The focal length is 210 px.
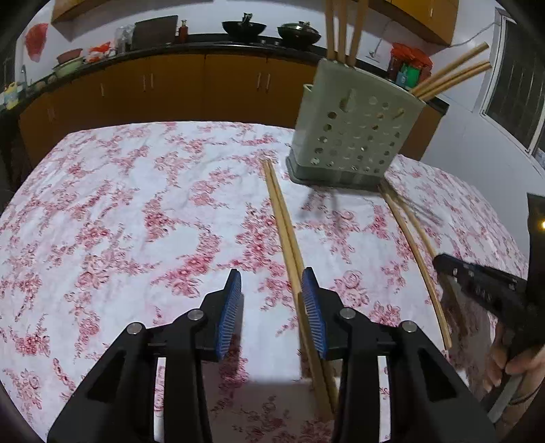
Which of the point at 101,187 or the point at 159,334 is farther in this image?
the point at 101,187

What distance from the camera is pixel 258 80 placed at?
110.3 cm

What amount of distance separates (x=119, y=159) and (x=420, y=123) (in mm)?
1976

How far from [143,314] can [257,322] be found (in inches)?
3.17

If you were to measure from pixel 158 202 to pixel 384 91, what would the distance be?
0.822 feet

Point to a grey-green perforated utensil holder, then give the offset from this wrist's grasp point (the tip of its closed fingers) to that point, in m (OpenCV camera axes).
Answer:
(354, 136), offset (0.090, -0.127, 0.073)

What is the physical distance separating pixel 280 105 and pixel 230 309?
1.408 m

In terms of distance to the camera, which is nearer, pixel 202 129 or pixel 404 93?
pixel 404 93

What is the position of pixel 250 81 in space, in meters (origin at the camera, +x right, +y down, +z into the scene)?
(-0.135, -0.874, 1.099)

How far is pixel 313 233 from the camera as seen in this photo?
0.637 feet

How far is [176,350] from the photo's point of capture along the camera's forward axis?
2.26 inches

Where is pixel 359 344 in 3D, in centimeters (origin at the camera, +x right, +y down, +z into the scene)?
(3.1, 4.3, 6.0)

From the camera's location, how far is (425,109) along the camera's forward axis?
3.959 ft

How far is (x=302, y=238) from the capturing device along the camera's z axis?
18.8cm

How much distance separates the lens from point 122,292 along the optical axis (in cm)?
12.1

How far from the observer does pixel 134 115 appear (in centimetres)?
112.2

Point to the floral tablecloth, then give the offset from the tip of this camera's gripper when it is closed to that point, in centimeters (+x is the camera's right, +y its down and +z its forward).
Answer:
(136, 211), offset (-13.1, -4.4, 4.2)

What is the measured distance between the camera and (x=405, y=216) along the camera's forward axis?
0.244 metres

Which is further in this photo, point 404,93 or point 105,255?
point 404,93
